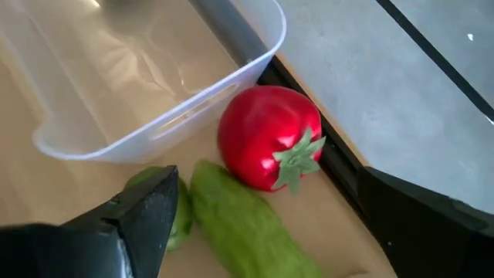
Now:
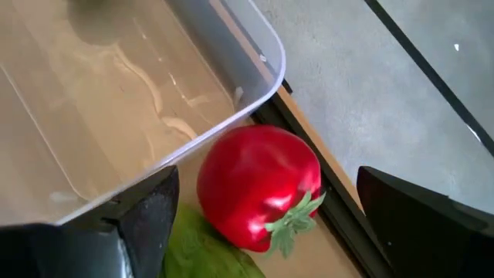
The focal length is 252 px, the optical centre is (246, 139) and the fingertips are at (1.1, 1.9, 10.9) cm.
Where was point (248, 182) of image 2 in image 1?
[259, 125]
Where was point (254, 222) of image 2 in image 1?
[265, 157]
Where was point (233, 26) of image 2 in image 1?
[245, 11]
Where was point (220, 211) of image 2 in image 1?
[236, 150]
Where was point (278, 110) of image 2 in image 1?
[285, 80]
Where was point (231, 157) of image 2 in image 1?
[245, 108]
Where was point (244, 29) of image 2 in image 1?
[254, 12]
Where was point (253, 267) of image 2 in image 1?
[267, 205]
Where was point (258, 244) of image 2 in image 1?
[269, 177]
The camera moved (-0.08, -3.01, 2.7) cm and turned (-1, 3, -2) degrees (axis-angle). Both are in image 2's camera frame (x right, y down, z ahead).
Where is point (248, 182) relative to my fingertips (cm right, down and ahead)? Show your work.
In image 1: (259, 125)
Lens distortion: small
Without the rotation = (259, 125) rotated by (1, -3, 2) degrees = (246, 121)
Parallax in y = 121 − 182 = -61 px
Pixels from centre = 121 − 139 = -18 px
Depth = (focal length × move down − pixels from centre × move ahead) / parallax = (252 × (-3.01) − (-18) × 2.7) / (-61) = (-758.52 − (-48.6)) / (-61) = -709.92 / (-61) = 11.6 cm
Right of the camera = (x − centre x) × depth / focal length = (248 − 246) × 11.6 / 252 = 0.1 cm
Down from the camera = (y − centre y) × depth / focal length = (182 − 139) × 11.6 / 252 = 2.0 cm
Offset = (right, down, depth) − fingertips = (0.1, 2.0, 11.6) − (1.1, 1.9, 10.9) = (-1.0, 0.1, 0.7) cm
Between the fingers? maybe
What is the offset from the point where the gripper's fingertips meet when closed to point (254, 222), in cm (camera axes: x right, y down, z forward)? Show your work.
In image 1: (265, 157)
Lens distortion: small
Without the rotation = (265, 157) rotated by (1, -3, 2) degrees = (251, 153)
Parallax in y = 153 − 222 = -69 px
Pixels from centre = 153 − 139 = 14 px
Depth = (focal length × move down − pixels from centre × move ahead) / parallax = (252 × (-3.01) − 14 × 2.7) / (-69) = (-758.52 − 37.8) / (-69) = -796.32 / (-69) = 11.5 cm
Right of the camera = (x − centre x) × depth / focal length = (254 − 246) × 11.5 / 252 = 0.4 cm
Down from the camera = (y − centre y) × depth / focal length = (222 − 139) × 11.5 / 252 = 3.8 cm
Offset = (right, down, depth) − fingertips = (0.4, 3.8, 11.5) − (1.1, 1.9, 10.9) = (-0.7, 1.9, 0.6) cm
Between the fingers? no
